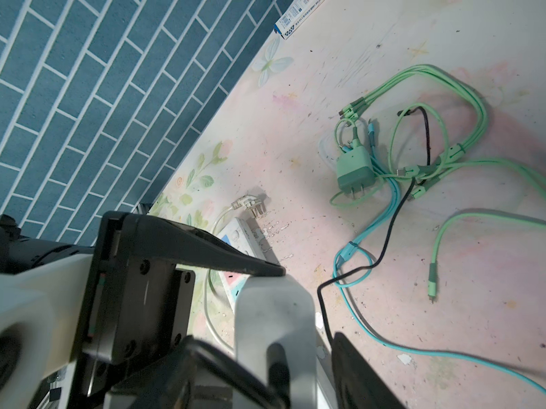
### Am I right that the surface at [267, 314] is closer to the camera than the surface at [526, 329], or not?
[A] No
[B] Yes
[B] Yes

### What distance is the surface at [61, 345] from the camera at?
[A] 3.4cm
[B] 17.4cm
[C] 5.8cm
[D] 10.1cm
[D] 10.1cm

### How far is the surface at [105, 134] from me, looking through this camera?
[A] 23.7cm
[B] 248.9cm
[C] 113.7cm
[D] 52.0cm
[D] 52.0cm

### Could you check if the surface at [508, 380] is closer to the camera than 48cm?
[A] Yes
[B] No
[A] Yes

### Depth comparison between the surface at [154, 347] and the surface at [40, 50]: which is farther?
[A] the surface at [154, 347]
[B] the surface at [40, 50]
[B] the surface at [40, 50]

